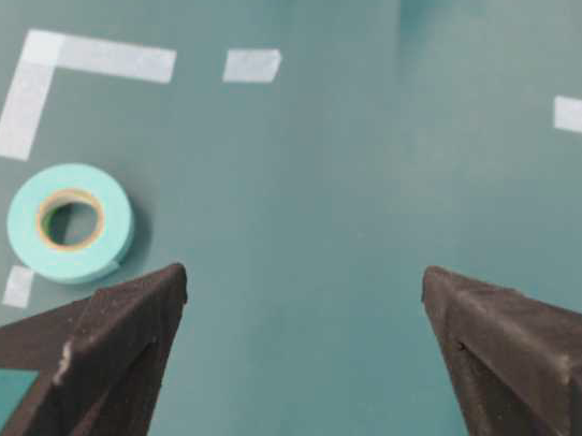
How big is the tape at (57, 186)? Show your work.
Physical size ≈ 5.5 cm
Edge pixels: (8, 223), (132, 223)
Size in the image = 132 − 8 = 124 px
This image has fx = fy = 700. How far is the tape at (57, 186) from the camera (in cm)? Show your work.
Distance from the camera = focal length × physical size / size in the image = 700 × 5.5 / 124 = 31.0 cm
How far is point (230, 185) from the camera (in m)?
0.335
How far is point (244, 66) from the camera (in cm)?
35.2
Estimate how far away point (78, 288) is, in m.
0.318
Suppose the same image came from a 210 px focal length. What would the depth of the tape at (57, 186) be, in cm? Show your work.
Distance from the camera = focal length × physical size / size in the image = 210 × 5.5 / 124 = 9.3 cm
